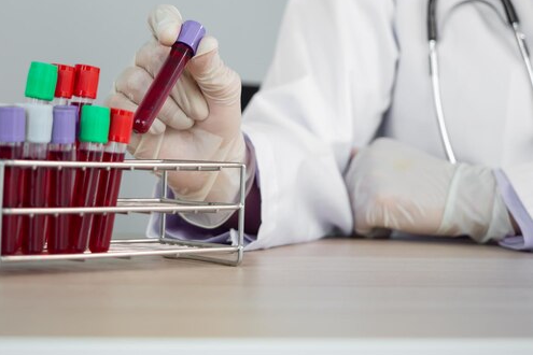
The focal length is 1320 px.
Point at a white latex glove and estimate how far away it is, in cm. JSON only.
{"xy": [186, 111], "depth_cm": 107.6}
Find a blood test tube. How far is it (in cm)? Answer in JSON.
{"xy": [36, 175], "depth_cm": 87.6}
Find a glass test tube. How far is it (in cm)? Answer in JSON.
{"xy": [88, 174], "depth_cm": 90.3}
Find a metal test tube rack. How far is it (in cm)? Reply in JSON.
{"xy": [122, 207], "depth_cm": 90.1}
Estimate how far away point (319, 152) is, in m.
1.365
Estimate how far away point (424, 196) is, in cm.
129.5
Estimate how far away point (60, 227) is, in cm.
88.8
